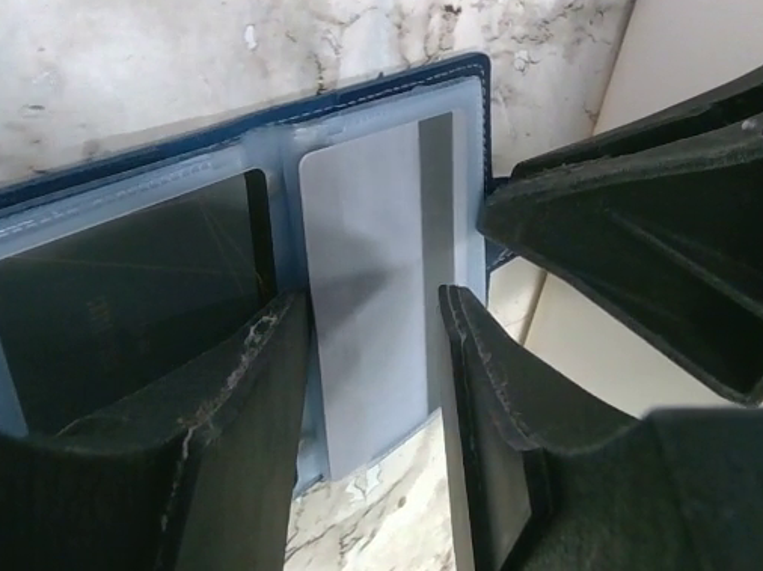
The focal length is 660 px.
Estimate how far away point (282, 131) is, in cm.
13.5
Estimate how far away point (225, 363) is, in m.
0.095
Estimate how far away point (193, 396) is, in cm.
8.3
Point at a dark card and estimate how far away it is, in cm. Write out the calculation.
Position in the image: (124, 296)
Edge pixels: (5, 354), (271, 257)
Size in the image = √((271 - 5)² + (354 - 257)²) = 283 px
Actual size ≈ 5.1 cm
Distance from the camera = focal length × actual size / size in the image = 660 × 5.1 / 283 = 11.9 cm
